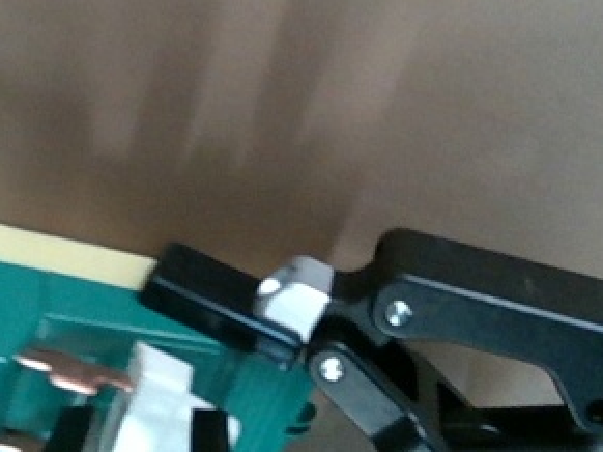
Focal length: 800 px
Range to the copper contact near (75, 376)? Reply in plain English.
I'd say 15.4 cm.
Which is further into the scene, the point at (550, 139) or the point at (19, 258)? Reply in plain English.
The farther one is the point at (550, 139).
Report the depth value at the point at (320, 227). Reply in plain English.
The depth is 20.3 cm.
